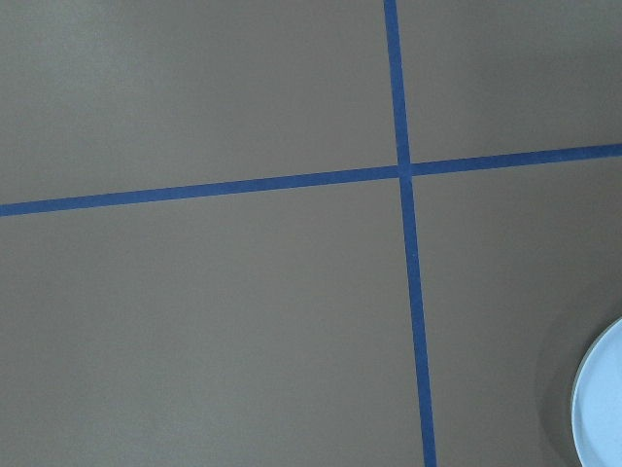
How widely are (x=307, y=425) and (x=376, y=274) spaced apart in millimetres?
139

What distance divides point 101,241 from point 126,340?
0.288ft

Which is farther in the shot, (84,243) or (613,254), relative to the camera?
(84,243)

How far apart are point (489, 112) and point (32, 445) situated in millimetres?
485

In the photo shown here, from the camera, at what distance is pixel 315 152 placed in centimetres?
37.4

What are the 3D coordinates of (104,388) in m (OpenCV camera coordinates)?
(-0.180, 0.133, 0.392)

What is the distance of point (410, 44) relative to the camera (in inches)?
14.42

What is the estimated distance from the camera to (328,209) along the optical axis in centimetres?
37.3

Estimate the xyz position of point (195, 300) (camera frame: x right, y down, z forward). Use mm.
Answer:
(-98, 55, 384)

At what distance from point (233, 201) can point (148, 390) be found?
17.9 cm

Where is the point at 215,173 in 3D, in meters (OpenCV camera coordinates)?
(-0.081, -0.052, 0.381)

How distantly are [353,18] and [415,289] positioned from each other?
22.7 cm

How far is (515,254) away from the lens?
362 mm

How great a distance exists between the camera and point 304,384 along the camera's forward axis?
14.84 inches

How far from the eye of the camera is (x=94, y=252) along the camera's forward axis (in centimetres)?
39.1

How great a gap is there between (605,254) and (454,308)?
0.126 metres

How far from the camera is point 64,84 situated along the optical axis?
391mm

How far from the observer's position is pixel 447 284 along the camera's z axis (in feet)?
1.202

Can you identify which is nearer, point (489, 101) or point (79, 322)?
point (489, 101)

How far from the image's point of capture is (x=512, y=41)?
0.360 meters

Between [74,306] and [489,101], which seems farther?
[74,306]
